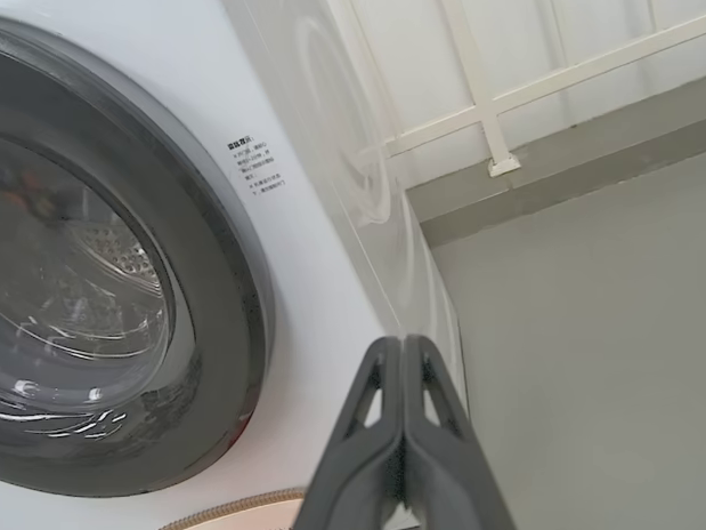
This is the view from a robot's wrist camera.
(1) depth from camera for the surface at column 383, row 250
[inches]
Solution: Estimated at 24.7 inches.
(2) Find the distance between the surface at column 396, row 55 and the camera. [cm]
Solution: Around 143.8 centimetres.
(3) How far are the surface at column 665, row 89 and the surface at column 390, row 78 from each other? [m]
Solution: About 0.709 metres, straight-line.
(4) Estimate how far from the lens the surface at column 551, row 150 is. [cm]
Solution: 142.0 centimetres or so.
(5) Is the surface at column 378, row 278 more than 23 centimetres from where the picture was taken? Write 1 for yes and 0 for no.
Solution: 1
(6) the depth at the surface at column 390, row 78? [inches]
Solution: Somewhere near 57.7 inches.
